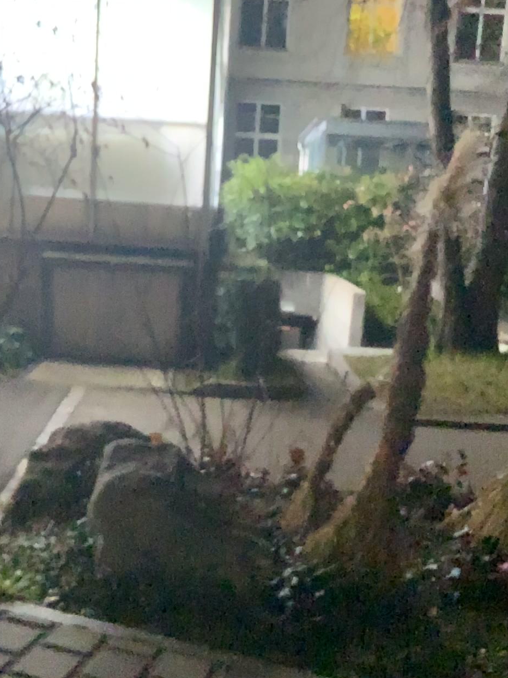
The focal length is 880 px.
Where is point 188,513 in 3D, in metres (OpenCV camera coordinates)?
(-0.25, 0.67, 3.37)

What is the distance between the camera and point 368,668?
2.96 m

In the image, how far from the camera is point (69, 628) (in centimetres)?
298

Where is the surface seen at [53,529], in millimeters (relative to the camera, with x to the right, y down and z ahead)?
(-873, 830, 3776)

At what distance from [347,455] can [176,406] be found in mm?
926

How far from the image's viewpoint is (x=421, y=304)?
10.6 ft

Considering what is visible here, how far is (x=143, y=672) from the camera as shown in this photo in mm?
2765

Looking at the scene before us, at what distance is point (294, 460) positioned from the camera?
4.12m

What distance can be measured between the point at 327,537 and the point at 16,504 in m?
1.54

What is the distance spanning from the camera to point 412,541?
394 cm

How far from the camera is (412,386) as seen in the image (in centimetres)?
329

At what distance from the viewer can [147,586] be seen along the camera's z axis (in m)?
3.25

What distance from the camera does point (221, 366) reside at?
179 inches

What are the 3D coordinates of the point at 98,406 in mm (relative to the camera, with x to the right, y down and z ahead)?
(-818, 358, 4576)
